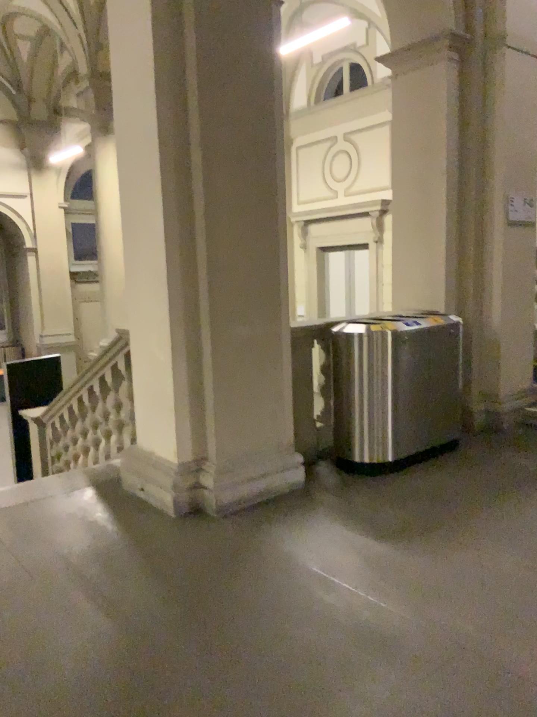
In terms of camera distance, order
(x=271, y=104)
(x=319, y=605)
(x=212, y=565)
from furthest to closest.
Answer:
(x=271, y=104)
(x=212, y=565)
(x=319, y=605)

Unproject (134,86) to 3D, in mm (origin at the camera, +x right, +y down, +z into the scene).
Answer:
(-757, -1499, 3395)

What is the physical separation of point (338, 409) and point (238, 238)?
1523mm

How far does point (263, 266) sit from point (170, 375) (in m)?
0.87

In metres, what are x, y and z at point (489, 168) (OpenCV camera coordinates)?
(1.81, -1.49, 4.87)

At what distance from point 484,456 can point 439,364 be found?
2.57ft

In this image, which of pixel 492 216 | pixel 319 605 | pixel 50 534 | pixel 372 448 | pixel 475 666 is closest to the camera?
pixel 475 666

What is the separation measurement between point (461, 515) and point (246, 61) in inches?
113

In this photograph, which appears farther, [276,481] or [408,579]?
[276,481]

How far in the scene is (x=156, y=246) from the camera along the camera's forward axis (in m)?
3.44

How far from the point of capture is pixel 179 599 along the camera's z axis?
2574 millimetres

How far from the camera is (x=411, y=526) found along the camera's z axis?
3.24 m

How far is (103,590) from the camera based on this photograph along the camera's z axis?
105 inches

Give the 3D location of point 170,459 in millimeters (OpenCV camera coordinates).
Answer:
(-585, 657, 3609)

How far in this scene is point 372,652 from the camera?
2174 mm

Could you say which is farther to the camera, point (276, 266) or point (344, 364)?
point (344, 364)

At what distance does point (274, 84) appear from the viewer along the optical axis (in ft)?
12.1

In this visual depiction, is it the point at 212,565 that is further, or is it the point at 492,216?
the point at 492,216

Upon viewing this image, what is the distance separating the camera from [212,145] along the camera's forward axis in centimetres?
334

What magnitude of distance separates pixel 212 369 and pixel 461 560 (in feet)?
5.45

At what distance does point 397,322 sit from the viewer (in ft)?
13.2

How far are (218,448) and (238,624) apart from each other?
4.24 feet

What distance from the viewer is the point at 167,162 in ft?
11.0
